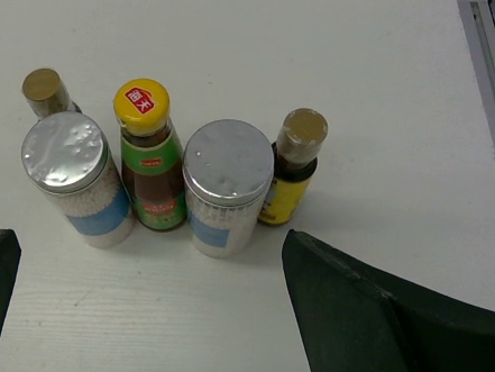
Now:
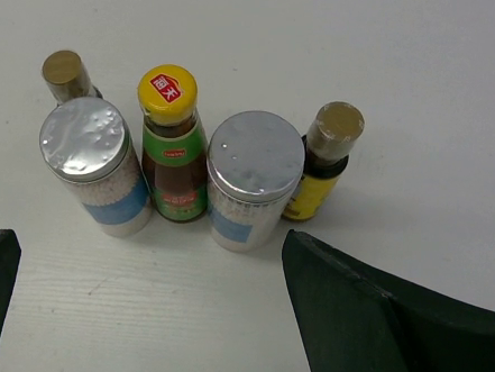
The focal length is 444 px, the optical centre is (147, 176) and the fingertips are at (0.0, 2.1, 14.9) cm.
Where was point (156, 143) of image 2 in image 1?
[133, 153]
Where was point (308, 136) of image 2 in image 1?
[277, 142]
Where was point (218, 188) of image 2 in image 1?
[194, 194]
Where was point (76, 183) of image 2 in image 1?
[59, 195]
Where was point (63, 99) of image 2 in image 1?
[43, 115]
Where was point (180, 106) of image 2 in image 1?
[154, 116]
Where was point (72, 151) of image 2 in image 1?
[53, 164]
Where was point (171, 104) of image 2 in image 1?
[145, 115]
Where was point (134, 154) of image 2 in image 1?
[113, 165]
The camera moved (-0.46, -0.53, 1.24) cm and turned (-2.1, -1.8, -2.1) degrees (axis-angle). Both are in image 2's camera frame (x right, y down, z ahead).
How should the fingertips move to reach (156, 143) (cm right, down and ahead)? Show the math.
Same point in image 1: (133, 153)
Lens distortion: small
Corrected for the turn = (133, 153) rotated by (2.1, 1.8, 2.1) degrees = (148, 136)
Disparity in x = 148 - 156 = -8 px, too small to triangulate
Depth ≈ 27.3 cm
Right of the camera = (x - centre x) * depth / focal length = (156 - 147) * 27.3 / 444 = 0.6 cm
Down from the camera = (y - centre y) * depth / focal length = (143 - 176) * 27.3 / 444 = -2.0 cm
From the fingertips = (right, down, depth) - fingertips = (0.6, -2.0, 27.3) - (0.0, 2.1, 14.9) = (0.6, -4.1, 12.4) cm
Between the fingers? no
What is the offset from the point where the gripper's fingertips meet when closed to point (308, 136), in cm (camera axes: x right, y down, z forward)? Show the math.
Same point in image 1: (277, 142)
Lens distortion: small
Corrected for the turn = (277, 142) rotated by (2.1, 1.8, 2.1) degrees = (294, 130)
Disparity in x = 294 - 308 = -14 px
Pixels from centre = 294 - 147 = 147 px
Depth = (focal length * move right - pixels from centre * move ahead) / disparity = (444 * (-0.46) - 147 * 1.24) / (-14) = (-204.24 - 182.28) / (-14) = -386.52 / (-14) = 27.6 cm
Right of the camera = (x - centre x) * depth / focal length = (308 - 147) * 27.6 / 444 = 10.0 cm
Down from the camera = (y - centre y) * depth / focal length = (136 - 176) * 27.6 / 444 = -2.5 cm
From the fingertips = (right, down, depth) - fingertips = (10.0, -2.5, 27.6) - (0.0, 2.1, 14.9) = (10.0, -4.6, 12.7) cm
Between the fingers? no
